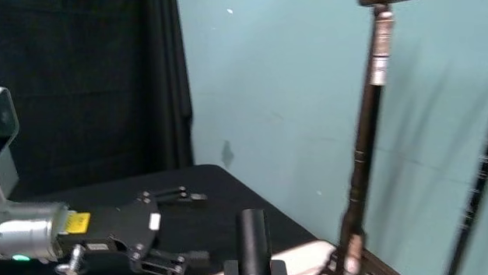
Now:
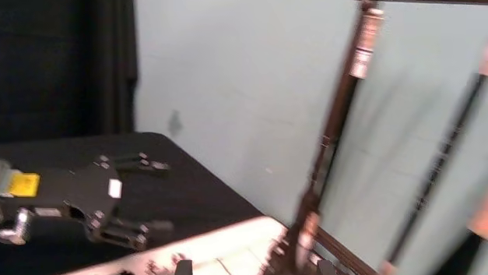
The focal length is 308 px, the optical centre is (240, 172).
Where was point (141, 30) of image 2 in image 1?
[191, 72]
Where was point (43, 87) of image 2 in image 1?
[113, 134]
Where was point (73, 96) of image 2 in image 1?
[138, 139]
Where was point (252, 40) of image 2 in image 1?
[287, 64]
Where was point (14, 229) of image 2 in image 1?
[69, 263]
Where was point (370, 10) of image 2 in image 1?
[381, 14]
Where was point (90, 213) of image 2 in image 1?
[132, 246]
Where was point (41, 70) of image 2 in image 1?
[110, 120]
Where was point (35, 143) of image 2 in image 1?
[105, 184]
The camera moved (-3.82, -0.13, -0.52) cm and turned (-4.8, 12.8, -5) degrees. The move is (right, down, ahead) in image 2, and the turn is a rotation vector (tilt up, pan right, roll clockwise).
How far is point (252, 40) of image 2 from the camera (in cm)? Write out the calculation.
Match in image 1: (287, 64)
Lens distortion: small
With the camera's turn undone = (287, 64) rotated by (4.8, -12.8, 5) degrees = (229, 37)
Shift in x = 229 − 252 = -23 px
Pixels from centre = 229 − 240 = -11 px
Depth = (focal length × move right − pixels from centre × move ahead) / shift = (308 × (-3.82) − (-11) × (-0.52)) / (-23) = (-1176.56 − 5.72) / (-23) = -1182.28 / (-23) = 51.4 cm
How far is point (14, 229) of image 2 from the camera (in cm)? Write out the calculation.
Match in image 1: (69, 263)
Lens distortion: small
With the camera's turn undone = (69, 263) rotated by (4.8, -12.8, 5) degrees = (-38, 228)
Shift in x = -38 − 14 = -52 px
Pixels from centre = -38 − 240 = -278 px
Depth = (focal length × move right − pixels from centre × move ahead) / shift = (308 × (-3.82) − (-278) × (-0.52)) / (-52) = (-1176.56 − 144.56) / (-52) = -1321.12 / (-52) = 25.4 cm
